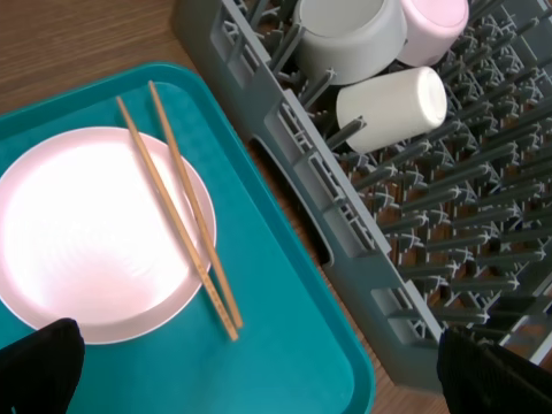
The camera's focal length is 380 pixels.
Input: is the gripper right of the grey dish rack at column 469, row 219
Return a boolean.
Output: false
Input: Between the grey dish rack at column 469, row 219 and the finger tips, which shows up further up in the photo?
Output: the grey dish rack at column 469, row 219
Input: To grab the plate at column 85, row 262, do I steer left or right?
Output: left
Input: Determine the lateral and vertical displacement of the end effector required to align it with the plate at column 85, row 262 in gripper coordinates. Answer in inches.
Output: 6.0 in left; 4.4 in down
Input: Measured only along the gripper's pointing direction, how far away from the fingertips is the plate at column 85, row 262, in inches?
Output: 7.8 in
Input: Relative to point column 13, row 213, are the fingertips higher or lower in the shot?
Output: lower
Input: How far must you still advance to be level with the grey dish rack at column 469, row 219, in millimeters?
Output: 313 mm
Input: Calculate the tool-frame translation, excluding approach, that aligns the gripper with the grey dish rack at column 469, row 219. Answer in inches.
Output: 9.5 in right; 5.1 in down
